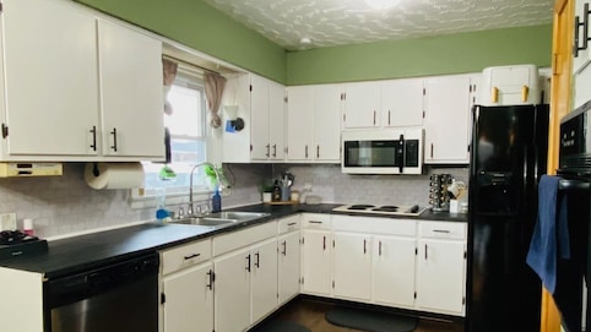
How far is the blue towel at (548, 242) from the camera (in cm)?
139.0
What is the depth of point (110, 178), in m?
2.486
